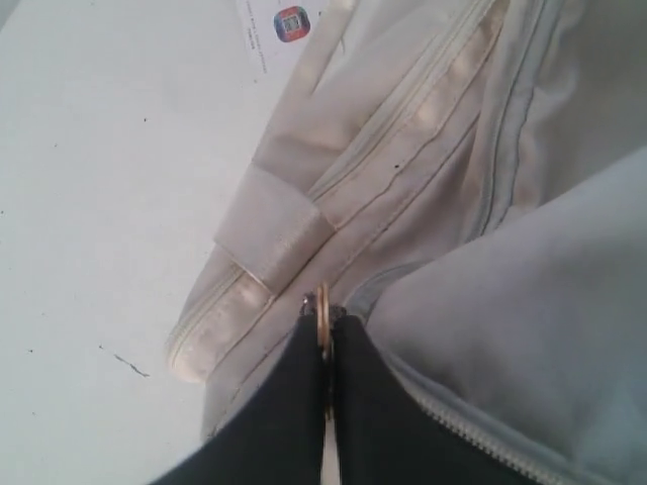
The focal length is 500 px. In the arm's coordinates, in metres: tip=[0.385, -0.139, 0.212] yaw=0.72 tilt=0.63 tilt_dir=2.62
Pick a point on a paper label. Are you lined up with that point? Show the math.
Paper label: pixel (291, 22)
Where the gripper would land if it went straight down: (396, 345)
Offset right in the image ≈ -0.067 m
Offset up in the image ≈ 0.224 m
Image right, in the arm's axes = (cos(yaw), sin(yaw)) = (cos(0.72), sin(0.72)) = (0.752, 0.659)
Image up, in the arm's axes = (-sin(yaw), cos(yaw)) = (-0.659, 0.752)
Move = offset right × image right + offset up × image up = -0.067 × (0.752, 0.659) + 0.224 × (-0.659, 0.752) = (-0.198, 0.124) m
Goal = tip + move = (0.385, -0.139) + (-0.198, 0.124) = (0.187, -0.015) m
Distance to move = √((-0.198)² + 0.124²) = 0.234 m
Lined up (within 0.02 m)? 0.234 ≥ 0.02, so no
